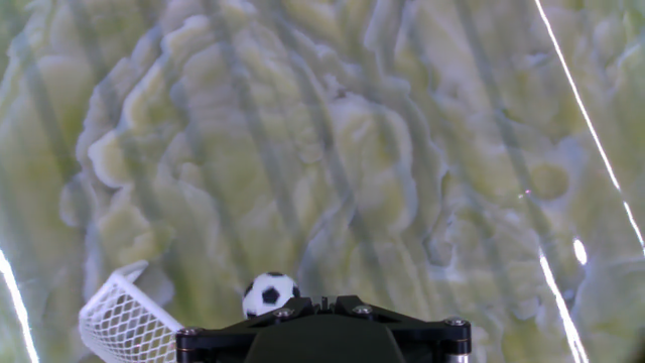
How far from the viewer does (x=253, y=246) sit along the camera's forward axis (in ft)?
0.965

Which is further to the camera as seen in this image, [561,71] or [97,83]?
[561,71]

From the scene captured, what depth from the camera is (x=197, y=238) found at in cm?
29.1

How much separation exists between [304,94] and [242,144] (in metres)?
0.053

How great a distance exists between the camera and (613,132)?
0.314 metres

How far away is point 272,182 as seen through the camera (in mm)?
296

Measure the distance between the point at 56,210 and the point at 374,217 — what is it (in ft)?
0.657

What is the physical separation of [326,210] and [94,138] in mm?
153

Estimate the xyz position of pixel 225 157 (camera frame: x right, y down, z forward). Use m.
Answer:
(-0.065, -0.020, 0.293)

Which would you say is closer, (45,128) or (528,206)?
(45,128)

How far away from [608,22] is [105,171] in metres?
0.352

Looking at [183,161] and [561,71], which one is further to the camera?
[561,71]

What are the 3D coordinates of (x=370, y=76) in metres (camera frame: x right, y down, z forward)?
(0.029, -0.074, 0.302)

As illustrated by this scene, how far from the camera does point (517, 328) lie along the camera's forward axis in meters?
0.308

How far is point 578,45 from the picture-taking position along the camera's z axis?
1.028 feet

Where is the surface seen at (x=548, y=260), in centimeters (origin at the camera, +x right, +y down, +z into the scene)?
(15.1, 4.9, 31.0)

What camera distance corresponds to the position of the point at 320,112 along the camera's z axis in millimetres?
299

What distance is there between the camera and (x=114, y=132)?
0.288m

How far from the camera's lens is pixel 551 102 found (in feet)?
1.020

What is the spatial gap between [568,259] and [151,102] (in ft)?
0.969

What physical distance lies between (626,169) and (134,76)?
13.16 inches
